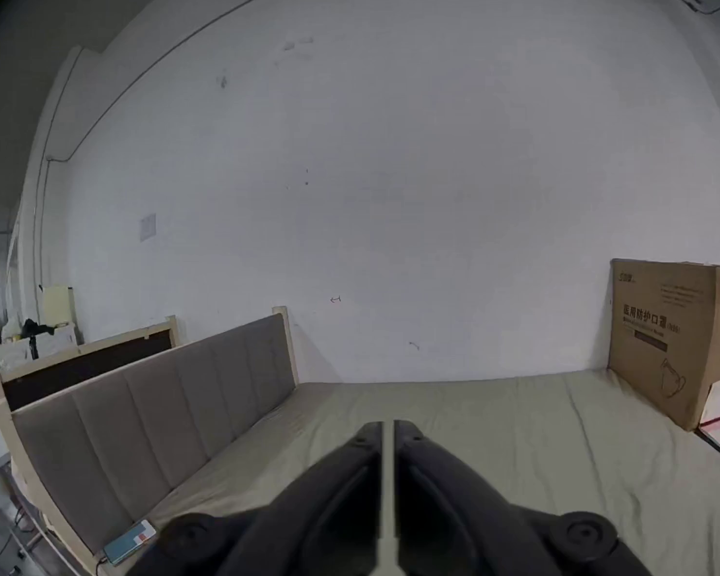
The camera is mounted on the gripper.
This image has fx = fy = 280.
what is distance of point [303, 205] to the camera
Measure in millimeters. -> 1216 millimeters.
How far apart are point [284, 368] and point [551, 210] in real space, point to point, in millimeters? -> 1328 millimeters.
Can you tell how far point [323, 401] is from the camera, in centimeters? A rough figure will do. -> 106 centimeters.
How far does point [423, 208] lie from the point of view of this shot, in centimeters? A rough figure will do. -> 107 centimeters.
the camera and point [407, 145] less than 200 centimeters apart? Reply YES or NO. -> YES.
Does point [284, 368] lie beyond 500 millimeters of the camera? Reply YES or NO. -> YES.
